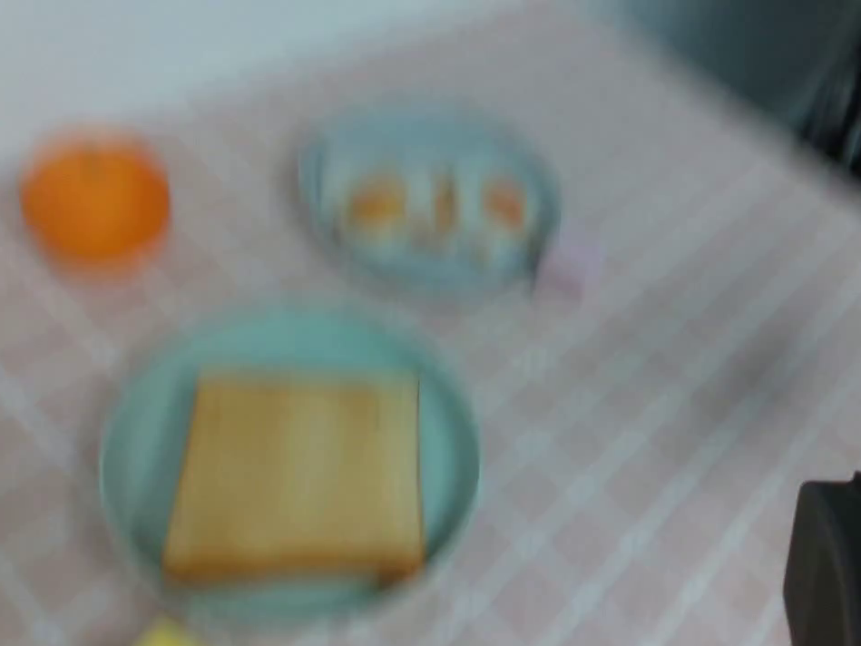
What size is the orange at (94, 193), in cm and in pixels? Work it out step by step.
Physical size ≈ 7.7 cm
Edge pixels: (92, 133), (98, 266)
Apparent size = √((98 - 92)² + (266 - 133)²) = 133 px
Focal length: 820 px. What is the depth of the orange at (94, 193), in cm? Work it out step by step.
Distance = focal length × physical size / apparent size = 820 × 7.7 / 133 = 47.5 cm
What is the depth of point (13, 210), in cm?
51.0
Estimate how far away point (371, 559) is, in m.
0.398
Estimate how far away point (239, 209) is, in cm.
57.7
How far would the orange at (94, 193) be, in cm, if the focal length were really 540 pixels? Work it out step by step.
Distance = focal length × physical size / apparent size = 540 × 7.7 / 133 = 31.3 cm
